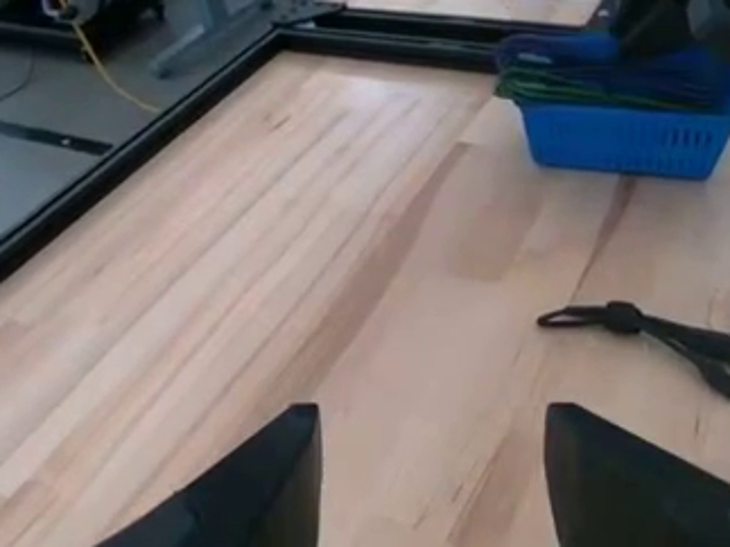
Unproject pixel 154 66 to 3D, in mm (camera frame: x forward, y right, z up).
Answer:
(2797, -789, 774)

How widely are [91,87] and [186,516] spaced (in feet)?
9.739

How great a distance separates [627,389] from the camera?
39.0 cm

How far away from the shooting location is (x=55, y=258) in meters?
0.548

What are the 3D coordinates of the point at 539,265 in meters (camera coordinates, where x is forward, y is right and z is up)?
(0.474, 0.113, 0.005)

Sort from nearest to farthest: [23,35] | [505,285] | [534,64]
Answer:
[505,285] → [534,64] → [23,35]

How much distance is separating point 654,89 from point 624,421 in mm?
250

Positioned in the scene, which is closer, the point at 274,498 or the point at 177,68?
the point at 274,498

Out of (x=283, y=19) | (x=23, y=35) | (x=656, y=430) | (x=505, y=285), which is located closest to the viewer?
(x=656, y=430)

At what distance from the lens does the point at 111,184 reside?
61.1cm

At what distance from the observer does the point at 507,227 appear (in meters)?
0.507

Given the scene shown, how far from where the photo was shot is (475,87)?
66.5 centimetres

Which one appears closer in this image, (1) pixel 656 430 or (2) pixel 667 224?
(1) pixel 656 430

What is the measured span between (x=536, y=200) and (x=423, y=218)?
82 millimetres

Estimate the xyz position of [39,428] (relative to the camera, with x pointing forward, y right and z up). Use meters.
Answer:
(0.422, -0.189, -0.090)

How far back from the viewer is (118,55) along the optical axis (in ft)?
9.676

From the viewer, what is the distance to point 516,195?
53.5 cm

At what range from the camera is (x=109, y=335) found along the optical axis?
0.475 m

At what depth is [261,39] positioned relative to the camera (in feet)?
2.503

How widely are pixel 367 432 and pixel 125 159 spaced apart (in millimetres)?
358

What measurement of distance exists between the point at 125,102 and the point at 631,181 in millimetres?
2418

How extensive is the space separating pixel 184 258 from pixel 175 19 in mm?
2910

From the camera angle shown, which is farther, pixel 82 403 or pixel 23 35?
pixel 23 35
